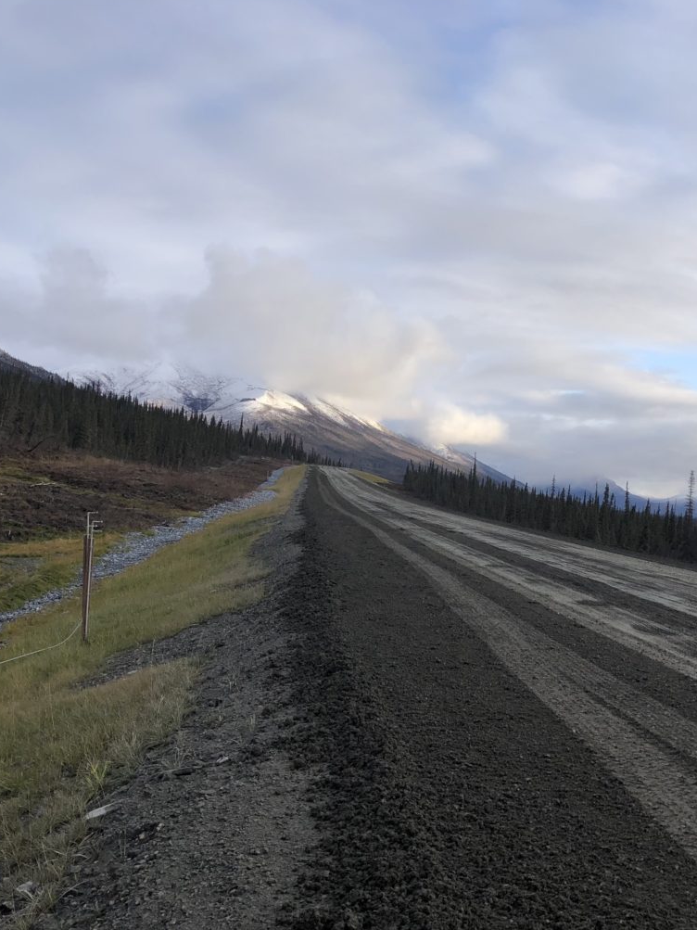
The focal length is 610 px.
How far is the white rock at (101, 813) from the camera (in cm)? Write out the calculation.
Edges: (84, 818), (117, 805)
Actual span ~ 30.1 cm
Span in pixels = sqrt((117 - 84)**2 + (818 - 805)**2) = 35 px
Depth = focal length * actual span / span in pixels = 610 * 30.1 / 35 = 524.6 cm
